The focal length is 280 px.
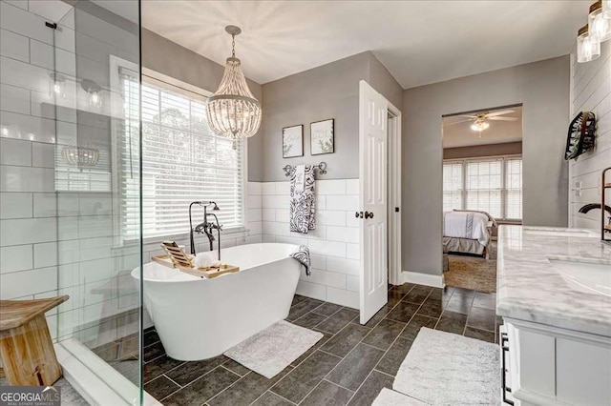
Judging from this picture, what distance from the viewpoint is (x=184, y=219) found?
2.65 meters

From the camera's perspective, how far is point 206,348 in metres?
1.98

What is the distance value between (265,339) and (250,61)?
271 centimetres

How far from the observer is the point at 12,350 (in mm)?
1437

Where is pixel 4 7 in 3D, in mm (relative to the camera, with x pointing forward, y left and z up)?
(1683, 1830, 1192)

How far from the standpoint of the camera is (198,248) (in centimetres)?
272

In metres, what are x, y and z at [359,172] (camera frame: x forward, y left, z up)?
(2.62, -0.51, 0.29)

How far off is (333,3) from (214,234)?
232cm

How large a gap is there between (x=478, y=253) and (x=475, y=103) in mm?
2952

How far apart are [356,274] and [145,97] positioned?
2.55 meters

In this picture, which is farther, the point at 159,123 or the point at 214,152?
the point at 214,152

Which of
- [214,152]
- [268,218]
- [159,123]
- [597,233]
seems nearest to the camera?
[597,233]

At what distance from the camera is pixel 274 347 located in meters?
2.11

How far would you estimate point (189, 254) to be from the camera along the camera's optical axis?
2.54 metres

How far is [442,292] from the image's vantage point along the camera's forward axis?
3.33 metres

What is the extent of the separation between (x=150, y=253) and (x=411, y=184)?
10.3ft

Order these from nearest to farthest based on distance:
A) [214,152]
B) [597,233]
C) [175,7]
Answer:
[597,233] → [175,7] → [214,152]

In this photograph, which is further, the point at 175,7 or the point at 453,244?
the point at 453,244

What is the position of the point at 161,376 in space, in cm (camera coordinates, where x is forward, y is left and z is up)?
(178, 92, -112)

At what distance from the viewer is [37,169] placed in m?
1.78

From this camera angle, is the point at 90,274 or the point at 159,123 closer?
the point at 90,274

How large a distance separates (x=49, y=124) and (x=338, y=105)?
2.38 meters

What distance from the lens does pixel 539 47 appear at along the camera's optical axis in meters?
2.69
